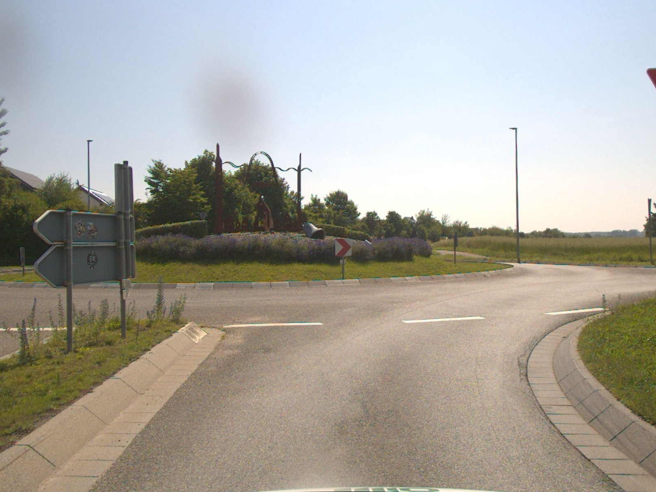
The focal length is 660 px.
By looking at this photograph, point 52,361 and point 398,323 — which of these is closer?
point 52,361

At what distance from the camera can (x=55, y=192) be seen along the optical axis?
53.5 metres

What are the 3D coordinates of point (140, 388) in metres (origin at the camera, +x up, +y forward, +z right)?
(-1.30, 6.43, -1.79)

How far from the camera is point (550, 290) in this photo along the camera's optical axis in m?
16.3

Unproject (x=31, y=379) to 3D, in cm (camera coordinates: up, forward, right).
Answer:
(-119, 630, -277)

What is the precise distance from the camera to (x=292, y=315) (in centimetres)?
1225

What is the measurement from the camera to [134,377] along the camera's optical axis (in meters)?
6.63

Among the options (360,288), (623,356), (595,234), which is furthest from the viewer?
(595,234)

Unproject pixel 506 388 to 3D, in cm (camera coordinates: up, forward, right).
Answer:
(-139, 674, 184)

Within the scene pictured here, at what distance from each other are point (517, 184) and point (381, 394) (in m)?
37.7

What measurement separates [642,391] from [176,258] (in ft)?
61.5

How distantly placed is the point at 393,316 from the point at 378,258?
11902mm

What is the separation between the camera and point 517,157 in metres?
42.1

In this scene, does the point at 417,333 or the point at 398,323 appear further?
the point at 398,323

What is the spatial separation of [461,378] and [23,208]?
46.9 metres

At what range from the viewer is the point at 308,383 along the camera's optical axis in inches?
271

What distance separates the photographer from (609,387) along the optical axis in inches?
239

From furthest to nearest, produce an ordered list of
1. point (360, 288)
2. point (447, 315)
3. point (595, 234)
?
point (595, 234) → point (360, 288) → point (447, 315)

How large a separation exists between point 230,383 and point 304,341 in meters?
2.63

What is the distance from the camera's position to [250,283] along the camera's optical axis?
18.0m

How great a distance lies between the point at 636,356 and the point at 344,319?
18.4 ft

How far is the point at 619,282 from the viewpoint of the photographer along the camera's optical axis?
1891 cm

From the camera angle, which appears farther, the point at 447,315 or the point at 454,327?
the point at 447,315
